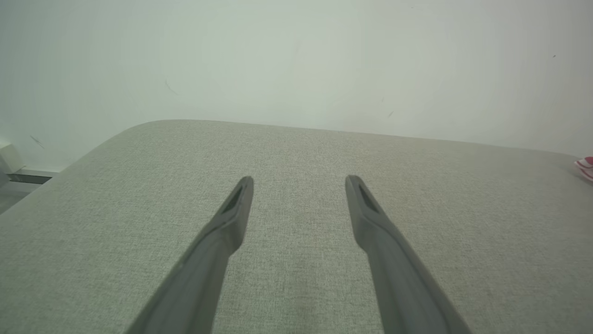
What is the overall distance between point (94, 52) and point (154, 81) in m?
0.152

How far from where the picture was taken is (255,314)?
0.164 metres

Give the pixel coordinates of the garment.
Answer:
(586, 165)

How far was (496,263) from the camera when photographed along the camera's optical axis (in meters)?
0.207

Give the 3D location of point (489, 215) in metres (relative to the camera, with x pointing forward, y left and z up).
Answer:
(0.257, -0.228, -0.045)

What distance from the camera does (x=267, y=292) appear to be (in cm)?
17.6

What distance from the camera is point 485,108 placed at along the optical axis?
23.39 inches

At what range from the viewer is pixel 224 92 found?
1.881 ft

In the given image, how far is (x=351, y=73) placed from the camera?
0.552 m

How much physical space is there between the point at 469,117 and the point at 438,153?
1.121 ft

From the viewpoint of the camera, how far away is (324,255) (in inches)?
7.97

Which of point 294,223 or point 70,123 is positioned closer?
point 294,223

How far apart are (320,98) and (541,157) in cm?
50.0

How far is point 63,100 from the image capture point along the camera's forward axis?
1.889 feet

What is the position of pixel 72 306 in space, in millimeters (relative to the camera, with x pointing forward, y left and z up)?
(158, 170, -98)

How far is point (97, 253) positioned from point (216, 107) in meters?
0.478

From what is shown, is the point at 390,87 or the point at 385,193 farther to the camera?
the point at 390,87

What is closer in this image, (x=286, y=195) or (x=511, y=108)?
(x=286, y=195)
